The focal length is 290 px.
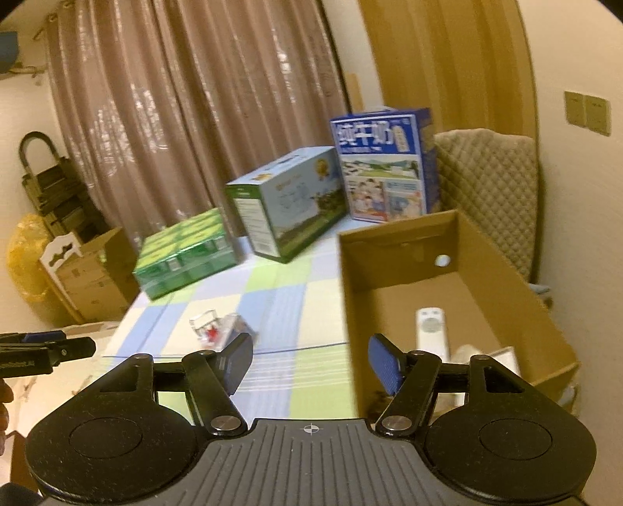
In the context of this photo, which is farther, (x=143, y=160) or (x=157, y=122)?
(x=143, y=160)

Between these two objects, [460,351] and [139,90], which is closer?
[460,351]

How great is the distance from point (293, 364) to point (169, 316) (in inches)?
14.23

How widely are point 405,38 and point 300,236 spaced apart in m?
0.59

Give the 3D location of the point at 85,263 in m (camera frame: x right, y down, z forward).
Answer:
(-1.069, -0.030, 1.081)

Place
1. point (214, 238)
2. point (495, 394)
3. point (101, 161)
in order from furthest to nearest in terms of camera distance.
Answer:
point (101, 161), point (214, 238), point (495, 394)

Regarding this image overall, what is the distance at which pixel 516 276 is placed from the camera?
282mm

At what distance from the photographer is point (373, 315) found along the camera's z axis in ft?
1.57

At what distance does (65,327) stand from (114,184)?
979 mm

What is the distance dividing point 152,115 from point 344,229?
1.42 m

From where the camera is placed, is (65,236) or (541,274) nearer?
(541,274)

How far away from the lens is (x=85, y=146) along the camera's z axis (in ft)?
4.68

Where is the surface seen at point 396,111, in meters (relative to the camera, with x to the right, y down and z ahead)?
(0.180, -0.334, 0.533)

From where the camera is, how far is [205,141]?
4.603 feet

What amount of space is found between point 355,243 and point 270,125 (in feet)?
3.97

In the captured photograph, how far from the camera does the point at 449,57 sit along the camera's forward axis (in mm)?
547

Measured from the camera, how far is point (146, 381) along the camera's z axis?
68 millimetres

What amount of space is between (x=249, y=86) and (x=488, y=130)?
3.968 feet

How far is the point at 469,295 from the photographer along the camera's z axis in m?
0.45

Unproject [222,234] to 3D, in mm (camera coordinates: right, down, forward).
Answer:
(-219, -86, 689)

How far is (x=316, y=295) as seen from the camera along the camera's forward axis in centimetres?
56.8

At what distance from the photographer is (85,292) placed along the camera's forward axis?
1.15 meters

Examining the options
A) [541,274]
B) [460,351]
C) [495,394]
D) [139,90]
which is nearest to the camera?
[495,394]
